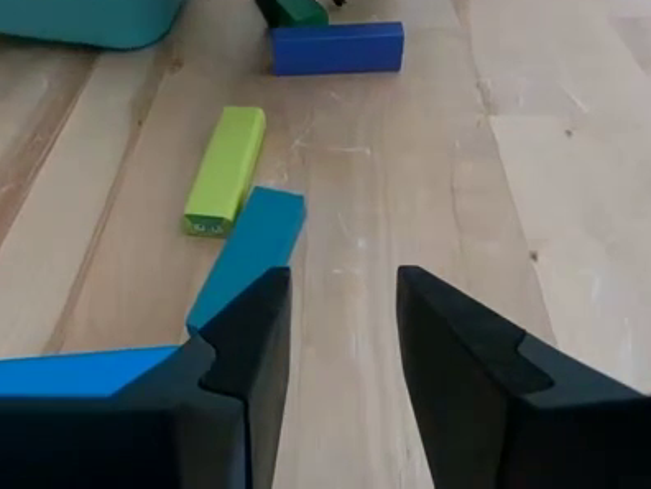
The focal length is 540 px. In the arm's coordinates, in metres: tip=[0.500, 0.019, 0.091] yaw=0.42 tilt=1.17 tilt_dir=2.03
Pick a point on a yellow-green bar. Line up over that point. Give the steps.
Yellow-green bar: at (221, 181)
Spot straight below the gripper: (354, 459)
Gap right in the picture ≈ -0.050 m
Gap up in the picture ≈ 0.116 m
Picture right, in the arm's axes = (cos(yaw), sin(yaw)) = (cos(0.42), sin(0.42)) = (0.913, 0.408)
Picture up, in the arm's axes = (-sin(yaw), cos(yaw)) = (-0.408, 0.913)
Move = gap right × picture right + gap up × picture up = -0.050 × (0.913, 0.408) + 0.116 × (-0.408, 0.913) = (-0.093, 0.086) m
Target = tip + move = (0.500, 0.019) + (-0.093, 0.086) = (0.407, 0.105) m
Length of the move = √((-0.093)² + 0.086²) = 0.127 m
Lined up already (within 0.02 m)? 0.127 ≥ 0.02, so no
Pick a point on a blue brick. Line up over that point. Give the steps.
Blue brick: at (342, 46)
Spot straight below the gripper: (354, 459)
Gap right in the picture ≈ 0.013 m (measured in the arm's xy plane; from this camera angle, the point appears left of the landing spot)
Gap up in the picture ≈ 0.215 m
Picture right, in the arm's axes = (cos(yaw), sin(yaw)) = (cos(0.42), sin(0.42)) = (0.913, 0.408)
Picture up, in the arm's axes = (-sin(yaw), cos(yaw)) = (-0.408, 0.913)
Move = gap right × picture right + gap up × picture up = 0.013 × (0.913, 0.408) + 0.215 × (-0.408, 0.913) = (-0.076, 0.202) m
Target = tip + move = (0.500, 0.019) + (-0.076, 0.202) = (0.424, 0.221) m
Length of the move = √((-0.076)² + 0.202²) = 0.216 m
Lined up already (within 0.02 m)? 0.216 ≥ 0.02, so no
